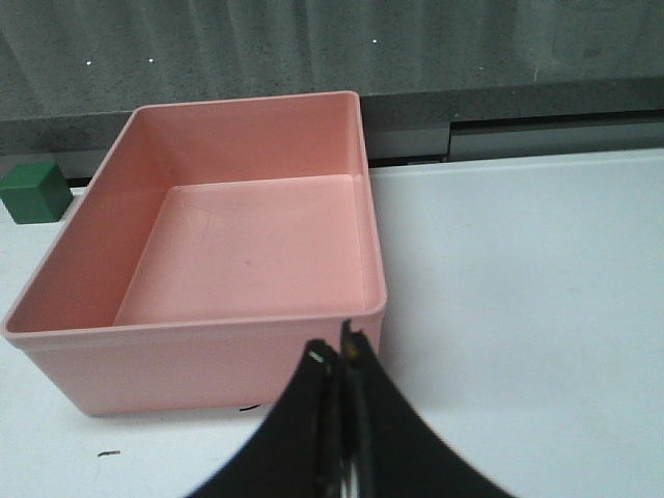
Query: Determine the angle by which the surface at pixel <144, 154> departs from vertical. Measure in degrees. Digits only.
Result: 3
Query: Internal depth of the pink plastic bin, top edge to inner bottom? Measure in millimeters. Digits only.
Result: 98
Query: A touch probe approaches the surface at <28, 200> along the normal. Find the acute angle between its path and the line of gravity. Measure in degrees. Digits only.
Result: 89
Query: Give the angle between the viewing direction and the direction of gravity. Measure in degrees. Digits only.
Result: 49
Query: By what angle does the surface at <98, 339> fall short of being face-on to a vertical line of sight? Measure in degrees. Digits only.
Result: 88
